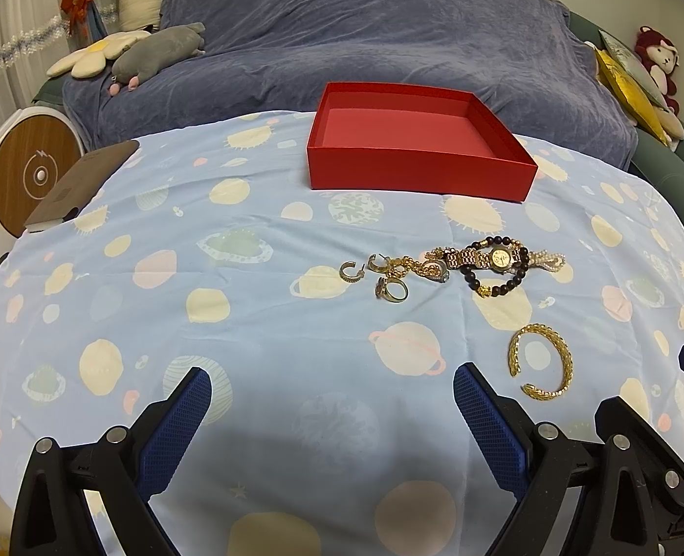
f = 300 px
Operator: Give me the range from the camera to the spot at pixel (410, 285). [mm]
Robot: 223 mm
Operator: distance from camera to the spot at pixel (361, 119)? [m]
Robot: 0.413 m
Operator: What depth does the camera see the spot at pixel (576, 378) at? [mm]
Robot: 169 mm
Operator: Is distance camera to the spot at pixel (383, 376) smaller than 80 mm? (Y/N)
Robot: N
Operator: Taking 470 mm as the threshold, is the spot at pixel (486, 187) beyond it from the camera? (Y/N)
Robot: N
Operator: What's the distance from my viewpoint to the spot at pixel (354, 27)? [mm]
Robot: 862 mm
